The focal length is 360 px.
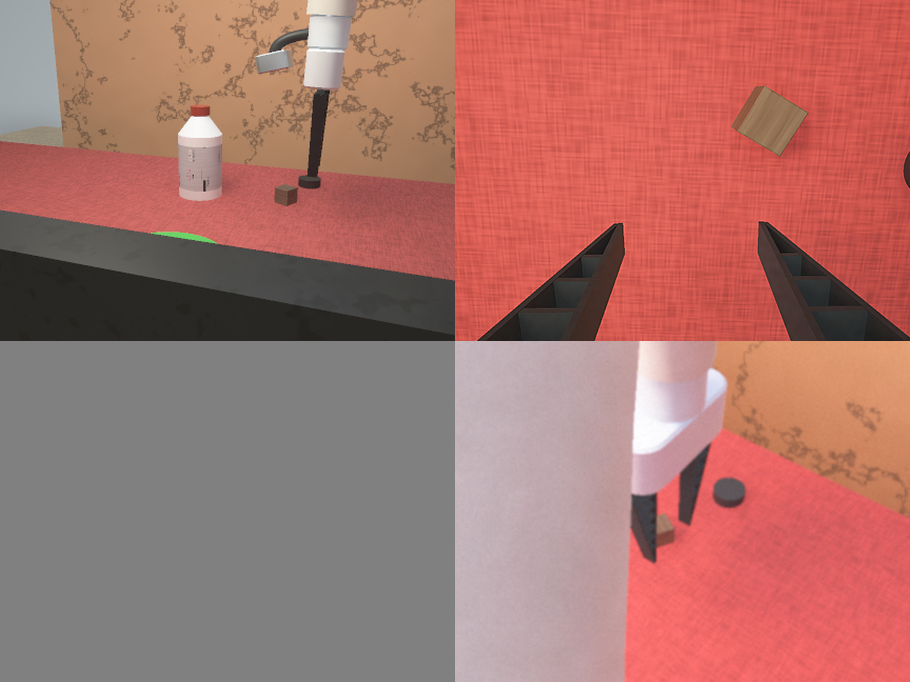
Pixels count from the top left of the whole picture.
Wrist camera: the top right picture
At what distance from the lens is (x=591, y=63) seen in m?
0.187

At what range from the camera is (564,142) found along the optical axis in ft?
0.645

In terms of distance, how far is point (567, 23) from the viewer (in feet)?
0.601

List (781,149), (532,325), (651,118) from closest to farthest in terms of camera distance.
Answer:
1. (532,325)
2. (781,149)
3. (651,118)

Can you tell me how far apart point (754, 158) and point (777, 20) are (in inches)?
2.85

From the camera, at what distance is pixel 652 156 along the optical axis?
0.198m

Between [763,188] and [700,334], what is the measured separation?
0.101m

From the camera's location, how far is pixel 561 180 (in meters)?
0.202

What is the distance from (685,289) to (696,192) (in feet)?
0.201

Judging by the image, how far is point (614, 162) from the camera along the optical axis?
199mm

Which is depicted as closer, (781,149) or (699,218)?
(781,149)

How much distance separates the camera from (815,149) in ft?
0.646

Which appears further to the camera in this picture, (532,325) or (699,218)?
(699,218)

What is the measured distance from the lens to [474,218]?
0.679 feet

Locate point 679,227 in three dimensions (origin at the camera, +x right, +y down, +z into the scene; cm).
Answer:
(-0.2, 3.3, 20.8)

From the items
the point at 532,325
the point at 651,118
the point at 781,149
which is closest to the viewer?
the point at 532,325

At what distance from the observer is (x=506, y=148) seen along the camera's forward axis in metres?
0.198

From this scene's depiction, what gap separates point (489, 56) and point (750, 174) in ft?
0.498

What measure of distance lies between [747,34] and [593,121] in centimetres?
9.3

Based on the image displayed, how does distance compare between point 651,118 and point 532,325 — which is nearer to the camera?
point 532,325

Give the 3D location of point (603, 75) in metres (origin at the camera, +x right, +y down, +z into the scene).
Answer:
(-0.041, -0.050, 0.189)

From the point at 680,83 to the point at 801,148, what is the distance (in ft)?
0.246

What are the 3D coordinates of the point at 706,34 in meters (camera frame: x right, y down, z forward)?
(0.012, -0.070, 0.184)
